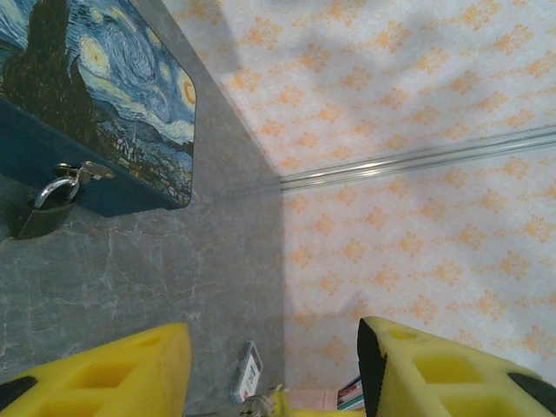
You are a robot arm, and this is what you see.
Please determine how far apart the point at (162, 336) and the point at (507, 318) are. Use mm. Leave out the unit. 750
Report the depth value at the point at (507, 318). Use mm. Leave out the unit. 639
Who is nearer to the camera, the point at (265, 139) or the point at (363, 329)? point at (363, 329)
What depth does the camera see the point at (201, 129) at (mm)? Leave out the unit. 484
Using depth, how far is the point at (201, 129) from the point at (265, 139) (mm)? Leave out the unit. 286
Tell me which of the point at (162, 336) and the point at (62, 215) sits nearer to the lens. point at (162, 336)
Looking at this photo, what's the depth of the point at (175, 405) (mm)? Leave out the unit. 76
